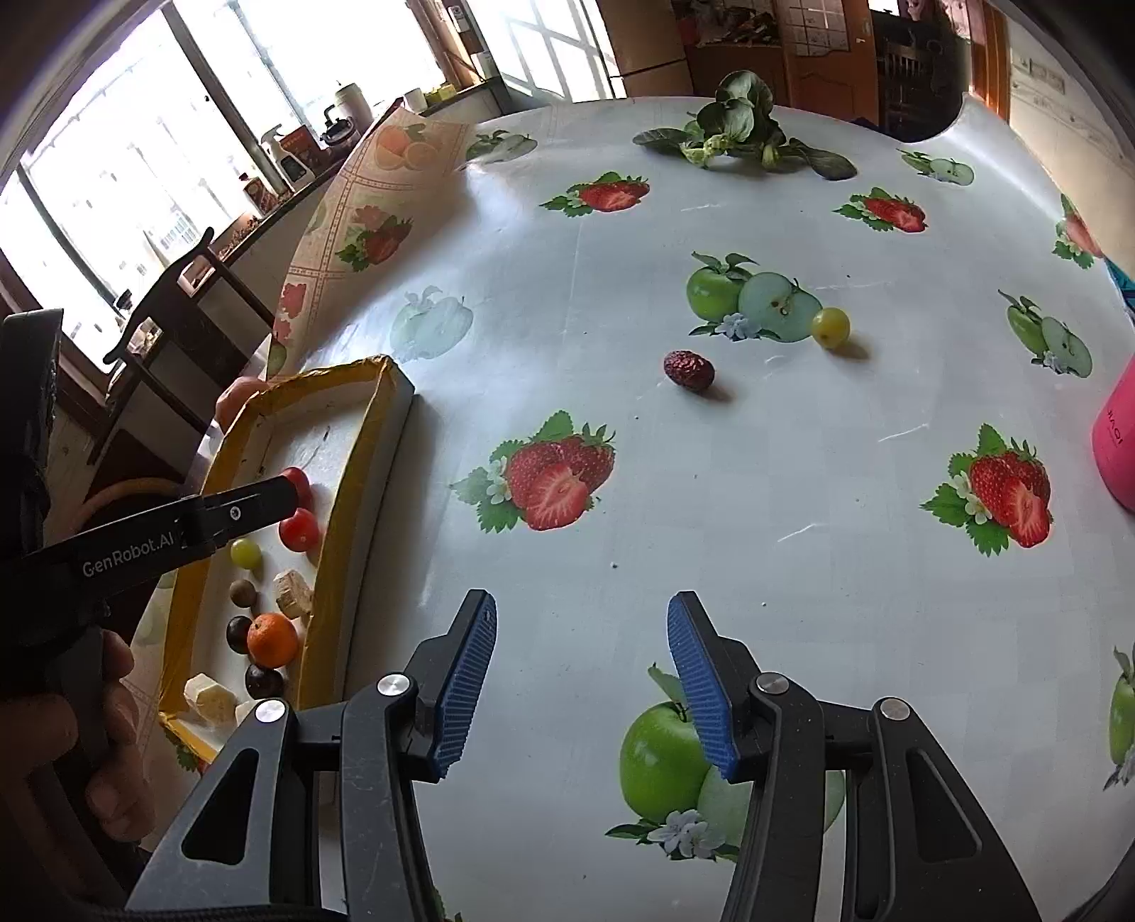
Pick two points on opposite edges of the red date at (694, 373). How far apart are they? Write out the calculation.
Actual size ≈ 3.0 cm
Endpoints: (664, 357), (712, 383)
Size in the image = sqrt((712 - 664)^2 + (383 - 357)^2) = 55 px
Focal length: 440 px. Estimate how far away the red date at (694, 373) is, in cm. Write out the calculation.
Depth = focal length * actual size / size in the image = 440 * 3.0 / 55 = 24.0 cm
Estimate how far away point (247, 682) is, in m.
0.192
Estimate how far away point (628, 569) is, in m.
0.194
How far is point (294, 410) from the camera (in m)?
0.324
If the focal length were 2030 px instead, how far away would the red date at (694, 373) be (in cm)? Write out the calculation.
Depth = focal length * actual size / size in the image = 2030 * 3.0 / 55 = 110.7 cm
